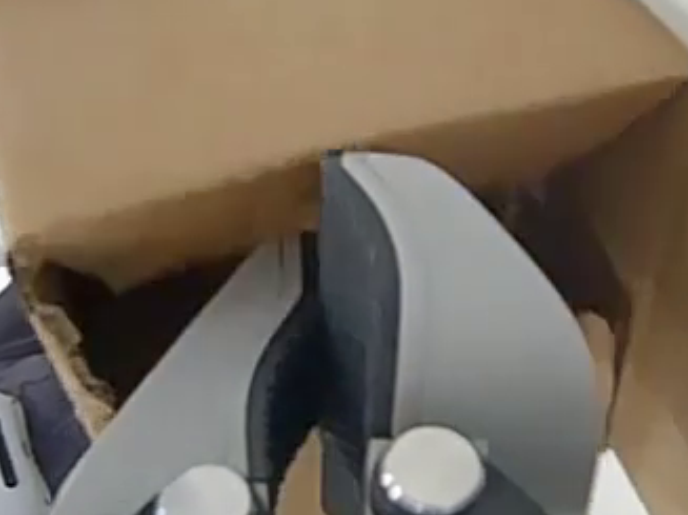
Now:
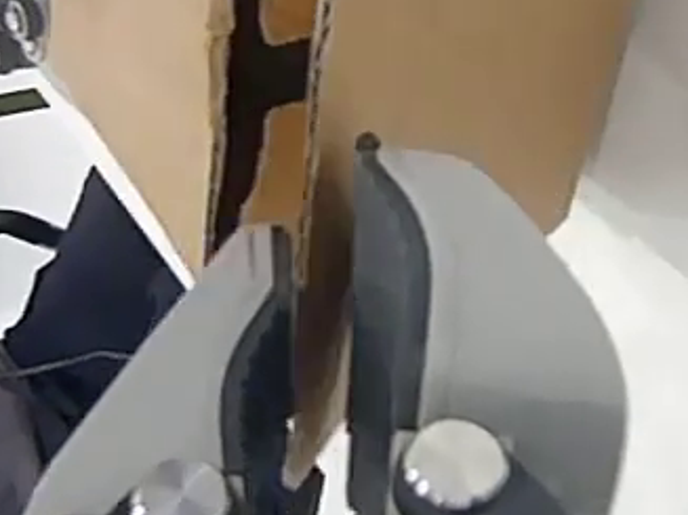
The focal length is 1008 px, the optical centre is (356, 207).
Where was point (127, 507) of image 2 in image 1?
on the gripper
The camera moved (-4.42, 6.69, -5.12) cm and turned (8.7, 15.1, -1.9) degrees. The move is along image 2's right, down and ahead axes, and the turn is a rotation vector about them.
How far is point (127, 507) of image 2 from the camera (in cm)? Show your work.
In image 1: it moves with the camera, so can't triangulate
Estimated depth ≈ 8.5 cm
